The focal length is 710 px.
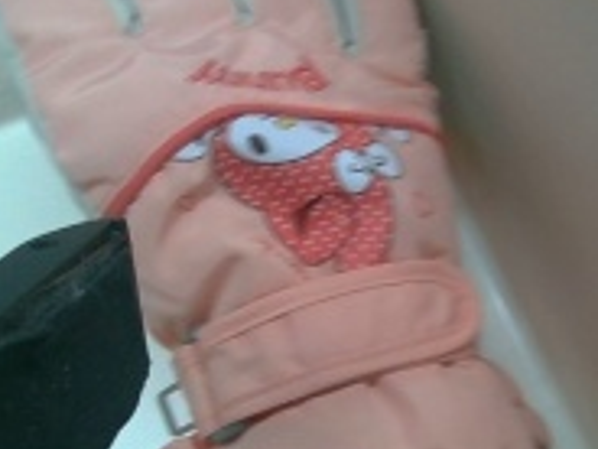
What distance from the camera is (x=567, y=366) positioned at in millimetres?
208

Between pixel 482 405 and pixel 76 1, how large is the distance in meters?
0.137

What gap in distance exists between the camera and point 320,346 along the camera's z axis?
0.148m

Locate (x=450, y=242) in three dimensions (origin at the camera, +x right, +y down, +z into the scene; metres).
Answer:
(0.038, 0.004, 0.172)

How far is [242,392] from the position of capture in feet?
0.488

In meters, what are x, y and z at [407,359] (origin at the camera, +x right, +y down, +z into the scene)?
(0.024, 0.029, 0.150)

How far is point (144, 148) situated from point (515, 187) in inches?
4.17

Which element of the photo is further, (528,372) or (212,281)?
(528,372)

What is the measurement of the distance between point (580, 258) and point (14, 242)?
19.0cm

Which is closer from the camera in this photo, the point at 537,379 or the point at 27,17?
the point at 27,17

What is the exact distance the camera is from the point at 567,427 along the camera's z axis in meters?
0.216

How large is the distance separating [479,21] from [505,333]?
4.07 inches

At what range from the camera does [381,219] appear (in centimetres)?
16.1

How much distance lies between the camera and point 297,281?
0.154 meters

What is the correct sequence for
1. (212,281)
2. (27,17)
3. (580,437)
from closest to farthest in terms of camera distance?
(212,281) < (27,17) < (580,437)

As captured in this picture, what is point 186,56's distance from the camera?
0.574 ft

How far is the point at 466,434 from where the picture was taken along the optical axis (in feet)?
0.482

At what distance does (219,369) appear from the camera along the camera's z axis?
15.1 cm

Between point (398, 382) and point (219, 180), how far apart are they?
0.195ft

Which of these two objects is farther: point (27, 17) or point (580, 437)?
point (580, 437)

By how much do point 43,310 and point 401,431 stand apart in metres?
0.089

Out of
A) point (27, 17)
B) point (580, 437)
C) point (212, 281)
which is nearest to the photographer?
point (212, 281)

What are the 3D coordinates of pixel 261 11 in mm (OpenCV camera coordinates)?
(-9, -55, 192)
